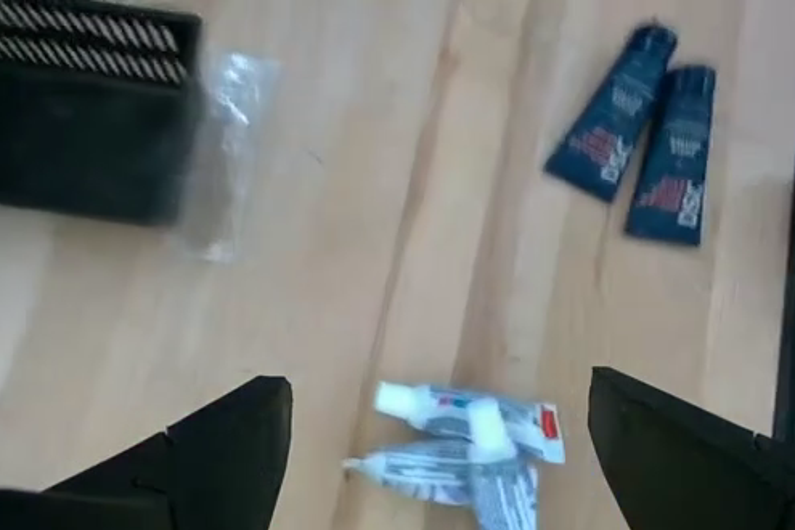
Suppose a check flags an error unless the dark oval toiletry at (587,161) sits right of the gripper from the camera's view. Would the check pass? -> Yes.
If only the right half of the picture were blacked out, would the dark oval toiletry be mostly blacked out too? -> Yes.
